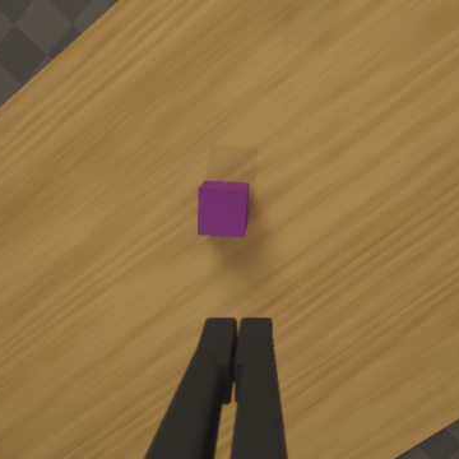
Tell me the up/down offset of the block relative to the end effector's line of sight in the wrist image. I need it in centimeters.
up 1.7
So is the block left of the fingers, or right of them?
left
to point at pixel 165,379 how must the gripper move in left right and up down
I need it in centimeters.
left 5.0, down 8.4
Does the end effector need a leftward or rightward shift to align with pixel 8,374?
left
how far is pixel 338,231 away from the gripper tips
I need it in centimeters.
12.0
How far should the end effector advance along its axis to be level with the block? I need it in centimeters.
9.0
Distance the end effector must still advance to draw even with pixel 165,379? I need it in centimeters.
11.1
